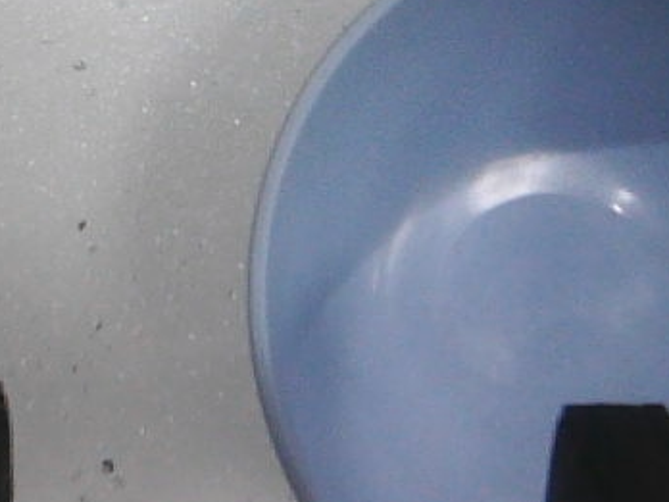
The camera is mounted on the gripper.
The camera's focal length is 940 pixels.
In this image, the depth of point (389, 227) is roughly 8.2in.
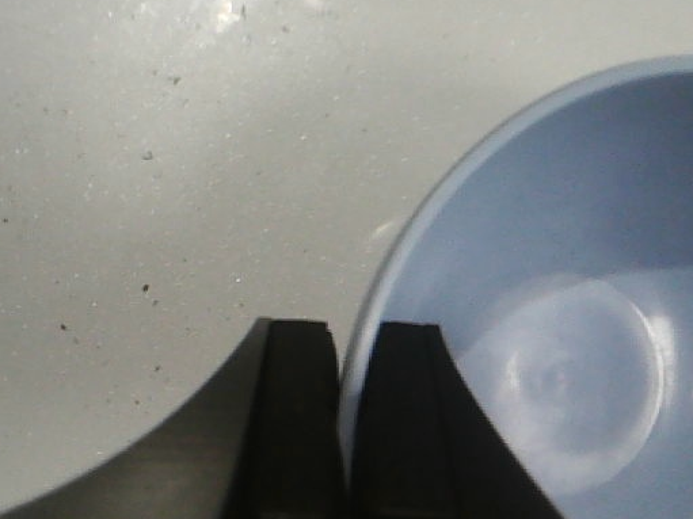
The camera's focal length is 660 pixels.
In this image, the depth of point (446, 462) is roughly 3.2in.
